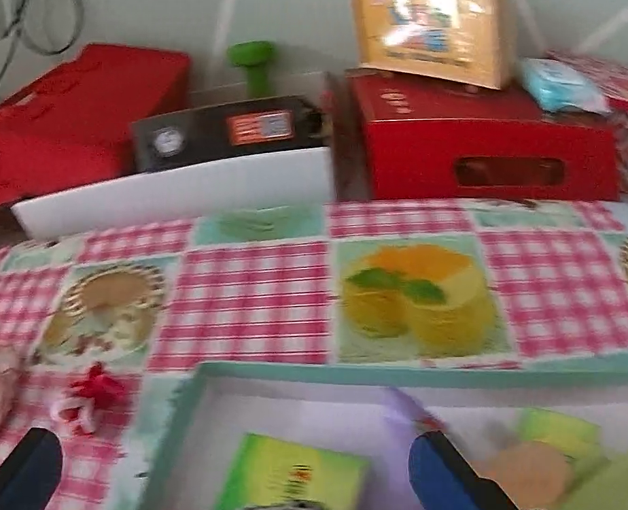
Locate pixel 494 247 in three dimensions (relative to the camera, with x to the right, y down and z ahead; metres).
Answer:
(0.145, -0.009, 0.313)

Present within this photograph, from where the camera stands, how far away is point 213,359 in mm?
261

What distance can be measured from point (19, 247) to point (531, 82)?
2.187 ft

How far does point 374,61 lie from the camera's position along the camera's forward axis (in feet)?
1.779

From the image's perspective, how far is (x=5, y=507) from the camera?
57 millimetres

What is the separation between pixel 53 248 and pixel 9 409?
20.3 centimetres

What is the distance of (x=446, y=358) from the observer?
243 millimetres

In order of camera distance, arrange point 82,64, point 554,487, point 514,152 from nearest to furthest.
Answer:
point 554,487 < point 514,152 < point 82,64

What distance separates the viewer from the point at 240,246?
346 mm

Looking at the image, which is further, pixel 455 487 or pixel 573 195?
pixel 573 195

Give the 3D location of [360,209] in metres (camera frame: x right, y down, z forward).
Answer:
(0.042, -0.040, 0.367)

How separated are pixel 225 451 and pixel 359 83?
49.1 cm

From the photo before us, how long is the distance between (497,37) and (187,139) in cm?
38.0

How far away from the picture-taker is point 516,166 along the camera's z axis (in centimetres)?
43.0

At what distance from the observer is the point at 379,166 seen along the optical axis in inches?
17.20

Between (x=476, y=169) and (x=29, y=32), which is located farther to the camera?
(x=29, y=32)

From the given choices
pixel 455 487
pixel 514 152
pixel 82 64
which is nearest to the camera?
pixel 455 487

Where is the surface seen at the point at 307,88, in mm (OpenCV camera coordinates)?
(-1, -273, 647)

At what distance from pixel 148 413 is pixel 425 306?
0.195 metres

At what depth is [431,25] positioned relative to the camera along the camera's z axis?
0.459 meters

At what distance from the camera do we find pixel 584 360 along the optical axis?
0.740 feet
